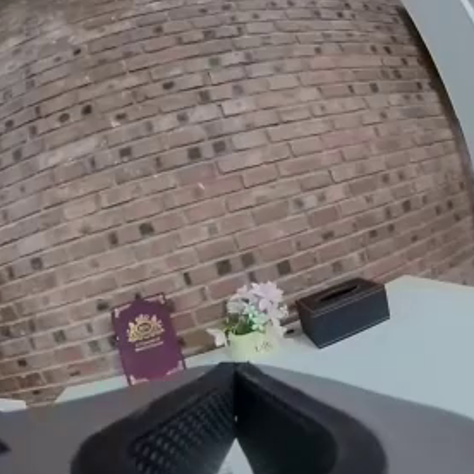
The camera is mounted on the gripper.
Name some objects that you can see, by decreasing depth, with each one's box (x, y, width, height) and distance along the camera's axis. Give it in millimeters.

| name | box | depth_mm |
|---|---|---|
| maroon menu folder | [112, 295, 73, 90] | 629 |
| potted flower | [210, 282, 79, 80] | 611 |
| dark brown box | [297, 278, 93, 71] | 568 |

